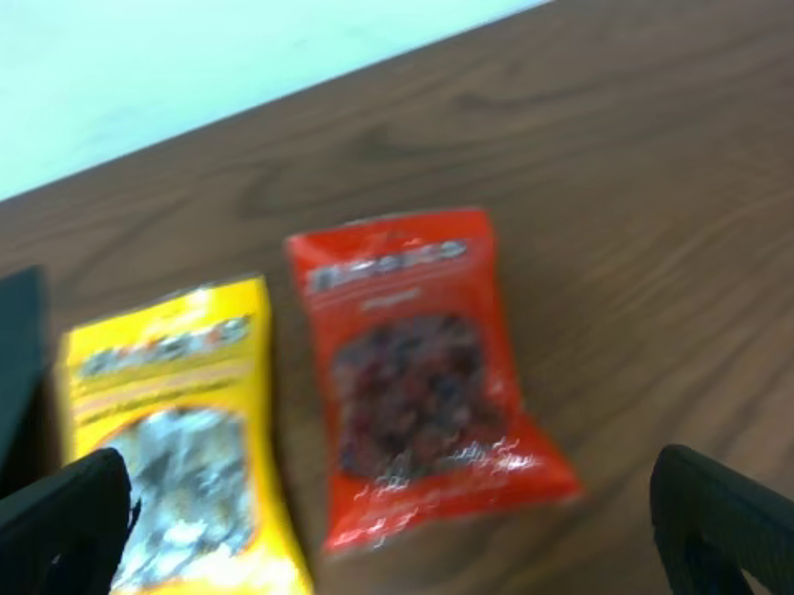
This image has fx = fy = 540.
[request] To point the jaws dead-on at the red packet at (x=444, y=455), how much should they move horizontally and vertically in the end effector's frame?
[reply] Right by 2.6 centimeters, down by 8.8 centimeters.
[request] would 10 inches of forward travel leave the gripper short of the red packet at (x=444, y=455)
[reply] No.
